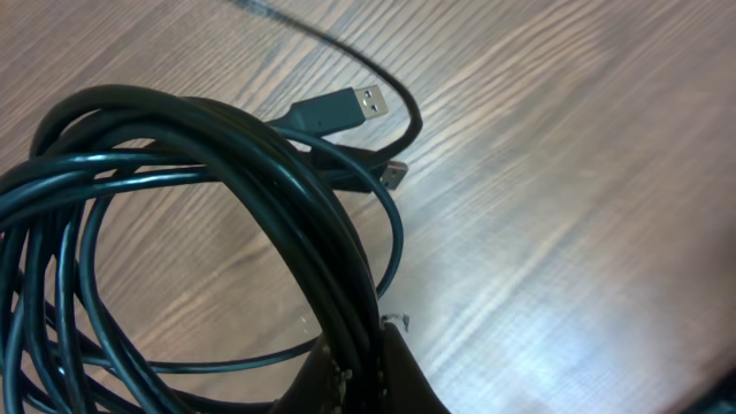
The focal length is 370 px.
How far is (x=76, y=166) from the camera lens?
8.5cm

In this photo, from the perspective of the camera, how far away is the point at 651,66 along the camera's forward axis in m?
0.328

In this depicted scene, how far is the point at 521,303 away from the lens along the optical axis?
339mm

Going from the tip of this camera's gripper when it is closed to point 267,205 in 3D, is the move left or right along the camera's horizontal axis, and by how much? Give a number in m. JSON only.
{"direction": "left", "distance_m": 0.020}

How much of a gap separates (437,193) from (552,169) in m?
0.105

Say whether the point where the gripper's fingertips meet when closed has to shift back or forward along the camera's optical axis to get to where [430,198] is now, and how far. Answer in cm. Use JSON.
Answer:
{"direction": "forward", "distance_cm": 23.8}

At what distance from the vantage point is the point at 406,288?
33.7 centimetres

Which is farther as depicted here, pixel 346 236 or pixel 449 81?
pixel 449 81

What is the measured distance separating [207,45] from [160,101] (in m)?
0.293

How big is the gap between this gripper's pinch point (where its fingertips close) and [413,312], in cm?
25.4

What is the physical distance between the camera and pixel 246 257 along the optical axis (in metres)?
0.335

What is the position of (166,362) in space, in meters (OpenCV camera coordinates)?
(-0.182, 0.139, 0.332)

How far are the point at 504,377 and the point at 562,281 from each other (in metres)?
0.104

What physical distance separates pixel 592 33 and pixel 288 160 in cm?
35.7

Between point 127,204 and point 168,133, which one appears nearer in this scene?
point 168,133

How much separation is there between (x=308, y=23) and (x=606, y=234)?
1.068ft

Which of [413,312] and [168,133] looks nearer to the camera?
[168,133]

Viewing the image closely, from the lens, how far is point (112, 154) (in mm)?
84

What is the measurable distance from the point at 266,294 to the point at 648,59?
1.312 ft

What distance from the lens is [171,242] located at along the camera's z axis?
0.334 meters

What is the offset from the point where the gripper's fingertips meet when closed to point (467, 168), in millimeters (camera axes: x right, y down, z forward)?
(88, -68, 237)

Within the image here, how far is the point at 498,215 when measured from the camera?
13.17 inches

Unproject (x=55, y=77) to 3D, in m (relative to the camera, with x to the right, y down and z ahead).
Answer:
(-0.277, -0.115, 0.327)

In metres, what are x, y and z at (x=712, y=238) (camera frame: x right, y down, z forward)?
(0.312, 0.028, 0.337)

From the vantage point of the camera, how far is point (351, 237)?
0.085 m
